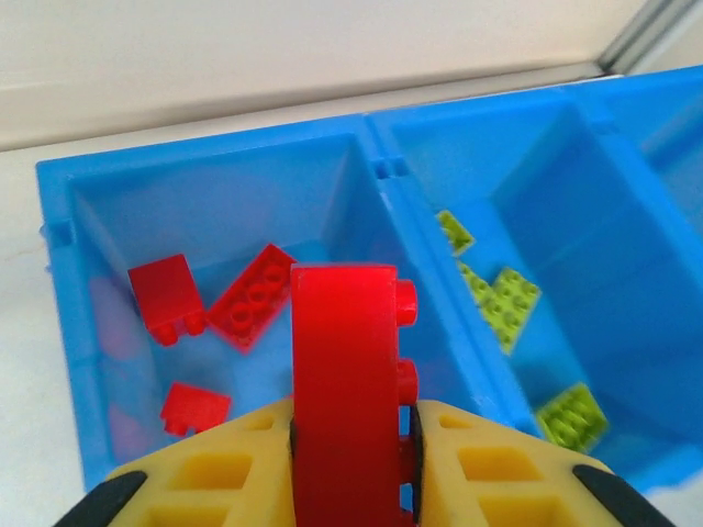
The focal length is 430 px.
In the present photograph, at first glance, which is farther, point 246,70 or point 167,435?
point 246,70

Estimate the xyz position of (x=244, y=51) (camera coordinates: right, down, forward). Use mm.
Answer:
(-79, -156, 316)

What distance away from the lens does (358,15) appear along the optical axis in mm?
328

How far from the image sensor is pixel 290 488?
0.07m

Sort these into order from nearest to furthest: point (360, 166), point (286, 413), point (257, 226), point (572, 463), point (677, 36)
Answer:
point (572, 463) → point (286, 413) → point (360, 166) → point (257, 226) → point (677, 36)

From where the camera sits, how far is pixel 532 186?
0.32 meters

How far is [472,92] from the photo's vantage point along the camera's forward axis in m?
0.43

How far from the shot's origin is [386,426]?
7.7 centimetres

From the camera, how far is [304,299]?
7.7cm

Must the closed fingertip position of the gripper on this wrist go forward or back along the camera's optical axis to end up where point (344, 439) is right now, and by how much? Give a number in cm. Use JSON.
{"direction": "back", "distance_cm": 1.7}

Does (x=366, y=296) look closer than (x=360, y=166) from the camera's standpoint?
Yes

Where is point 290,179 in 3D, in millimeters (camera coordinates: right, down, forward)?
(-32, -44, 227)

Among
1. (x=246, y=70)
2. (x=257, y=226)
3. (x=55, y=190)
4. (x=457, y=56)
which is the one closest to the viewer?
(x=55, y=190)

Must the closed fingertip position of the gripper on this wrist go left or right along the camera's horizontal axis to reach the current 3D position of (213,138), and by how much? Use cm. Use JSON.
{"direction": "left", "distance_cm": 6.5}

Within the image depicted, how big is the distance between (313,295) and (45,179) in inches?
6.20

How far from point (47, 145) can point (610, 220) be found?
38.2cm

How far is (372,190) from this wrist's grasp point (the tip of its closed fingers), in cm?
13.8

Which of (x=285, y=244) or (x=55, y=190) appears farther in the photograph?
(x=285, y=244)

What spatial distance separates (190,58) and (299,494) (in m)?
0.31

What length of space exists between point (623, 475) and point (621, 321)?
0.09 m

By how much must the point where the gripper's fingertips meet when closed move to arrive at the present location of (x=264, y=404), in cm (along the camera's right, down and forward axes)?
(-5.4, 5.0, 16.4)

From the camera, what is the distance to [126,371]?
0.614ft

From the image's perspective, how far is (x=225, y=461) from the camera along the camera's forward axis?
71 mm

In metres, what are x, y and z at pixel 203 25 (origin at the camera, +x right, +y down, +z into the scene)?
(-0.100, -0.159, 0.287)

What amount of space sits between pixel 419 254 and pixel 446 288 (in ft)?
0.06

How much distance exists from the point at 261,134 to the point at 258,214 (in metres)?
0.05

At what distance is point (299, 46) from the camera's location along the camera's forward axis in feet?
1.09
